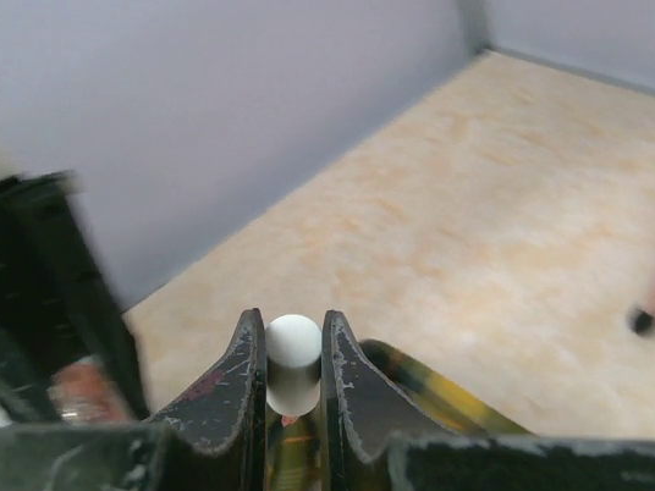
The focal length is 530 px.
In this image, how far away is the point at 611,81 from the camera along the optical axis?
71.4cm

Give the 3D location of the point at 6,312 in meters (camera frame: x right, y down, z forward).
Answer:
(-0.139, 0.029, 0.223)

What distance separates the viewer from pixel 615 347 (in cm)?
46.2

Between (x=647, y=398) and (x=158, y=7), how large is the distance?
0.651m

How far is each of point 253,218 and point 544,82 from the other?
1.546 feet

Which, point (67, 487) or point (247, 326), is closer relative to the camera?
point (67, 487)

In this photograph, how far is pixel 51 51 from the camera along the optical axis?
1.954 ft

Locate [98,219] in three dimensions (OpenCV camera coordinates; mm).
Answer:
(-314, -36, 716)

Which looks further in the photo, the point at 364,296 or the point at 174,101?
the point at 174,101

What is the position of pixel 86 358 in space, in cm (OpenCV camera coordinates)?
(-10.5, 4.9, 22.7)

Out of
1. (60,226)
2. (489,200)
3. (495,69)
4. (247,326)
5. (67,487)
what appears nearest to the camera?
(67,487)

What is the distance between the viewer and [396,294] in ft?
1.916

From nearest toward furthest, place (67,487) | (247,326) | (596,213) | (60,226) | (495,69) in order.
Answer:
(67,487)
(247,326)
(60,226)
(596,213)
(495,69)

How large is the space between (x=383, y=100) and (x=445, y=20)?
162 millimetres

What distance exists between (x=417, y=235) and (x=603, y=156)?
0.756 feet

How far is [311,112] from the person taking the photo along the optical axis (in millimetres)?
809

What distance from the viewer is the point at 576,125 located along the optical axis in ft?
2.184

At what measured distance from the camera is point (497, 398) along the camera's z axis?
468mm

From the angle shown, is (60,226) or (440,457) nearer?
(440,457)

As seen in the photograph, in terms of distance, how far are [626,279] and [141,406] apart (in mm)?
456

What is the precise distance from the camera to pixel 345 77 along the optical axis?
0.809 meters

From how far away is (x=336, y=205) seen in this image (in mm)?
724

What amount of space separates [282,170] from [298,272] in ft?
0.754
